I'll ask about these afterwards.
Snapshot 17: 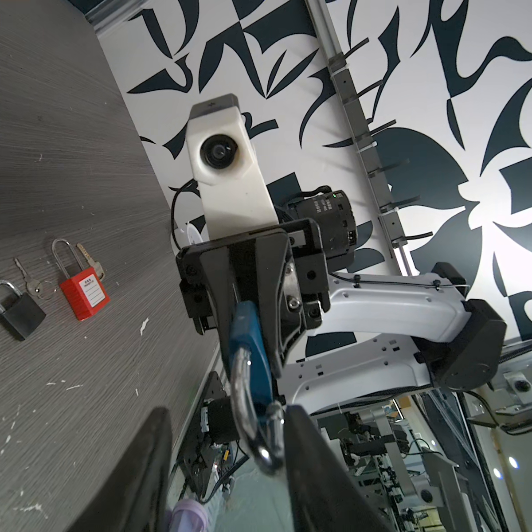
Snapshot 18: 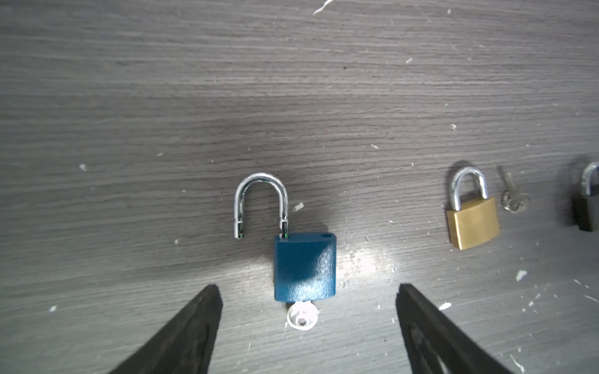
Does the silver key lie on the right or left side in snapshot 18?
Right.

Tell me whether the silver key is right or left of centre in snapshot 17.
Left.

